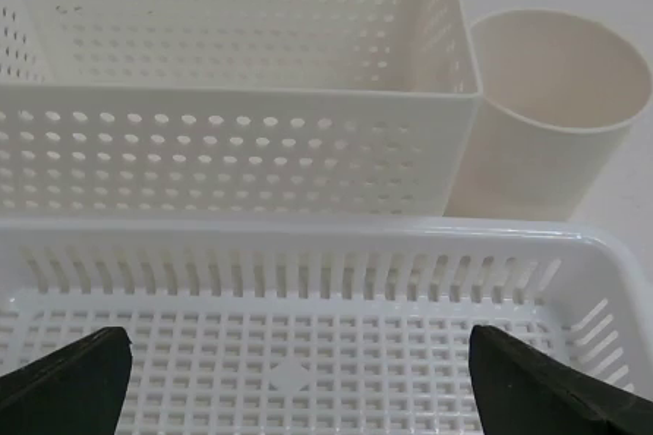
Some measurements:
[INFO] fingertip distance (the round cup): 198 millimetres
